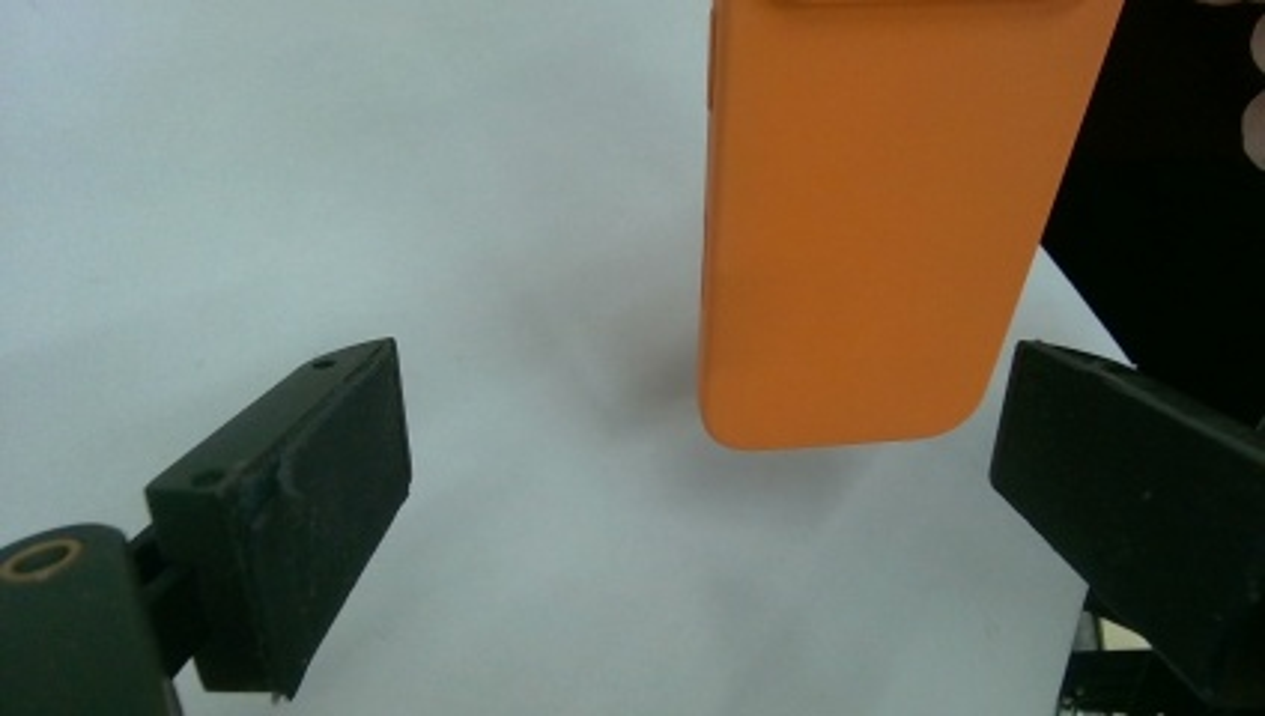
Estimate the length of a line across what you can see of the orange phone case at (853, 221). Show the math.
Real size ≈ 7.3 cm
Edges: (707, 217), (1041, 227)
Size in the image = sqrt((1041 - 707)^2 + (227 - 217)^2) = 334 px
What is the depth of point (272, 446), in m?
0.066
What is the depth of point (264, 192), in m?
0.172
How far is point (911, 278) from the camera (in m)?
0.143
